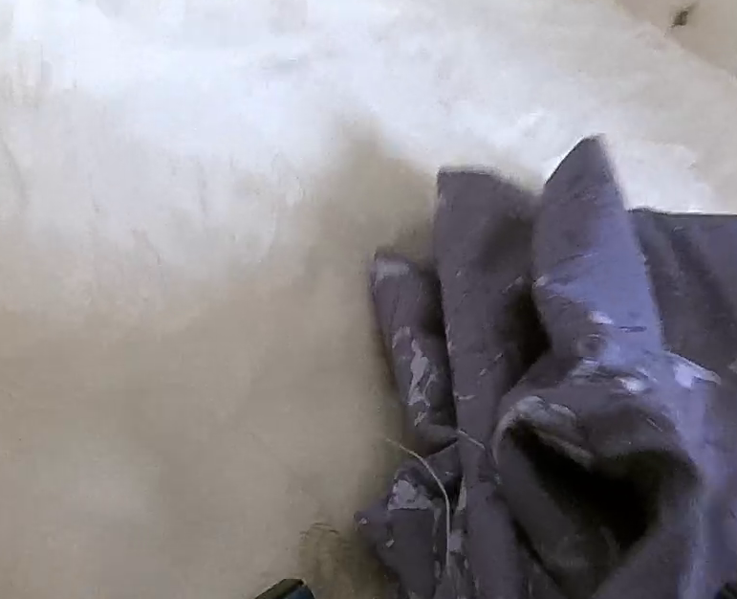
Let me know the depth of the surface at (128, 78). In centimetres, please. around 28.9 centimetres
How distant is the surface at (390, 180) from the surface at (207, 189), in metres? around 0.097 metres
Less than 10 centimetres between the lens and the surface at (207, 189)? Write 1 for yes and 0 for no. 0
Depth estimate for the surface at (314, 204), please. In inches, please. around 11.1 inches
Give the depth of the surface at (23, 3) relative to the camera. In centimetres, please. around 29.8 centimetres
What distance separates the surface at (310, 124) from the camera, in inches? around 13.1 inches
